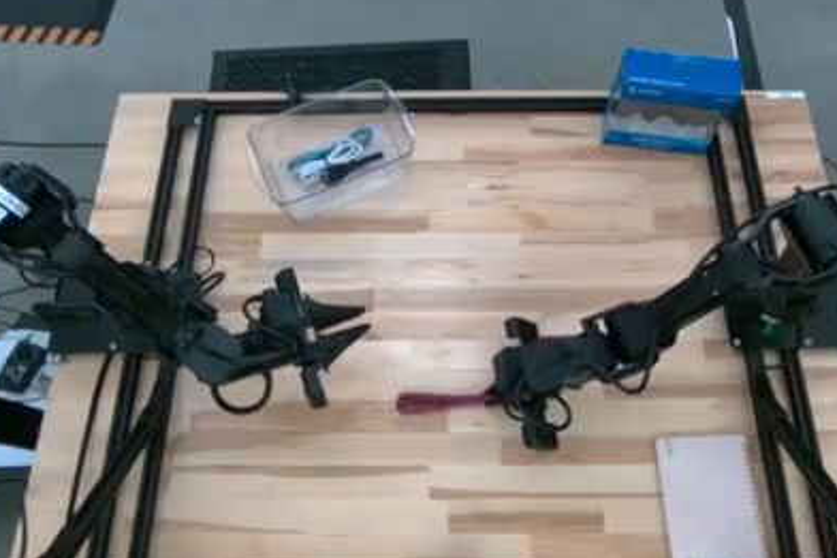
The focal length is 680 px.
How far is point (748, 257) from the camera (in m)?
0.689
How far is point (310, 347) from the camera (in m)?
0.836
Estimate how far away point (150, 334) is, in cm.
80.3
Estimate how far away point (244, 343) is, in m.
0.831
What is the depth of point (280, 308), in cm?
80.2
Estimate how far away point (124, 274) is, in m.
0.745
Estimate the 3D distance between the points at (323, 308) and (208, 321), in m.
0.141
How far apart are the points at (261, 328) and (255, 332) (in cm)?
1.1
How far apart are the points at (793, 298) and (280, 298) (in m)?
0.645
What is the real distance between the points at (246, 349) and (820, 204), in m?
0.659
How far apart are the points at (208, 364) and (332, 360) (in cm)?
17.0
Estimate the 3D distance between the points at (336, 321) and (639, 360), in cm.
38.7
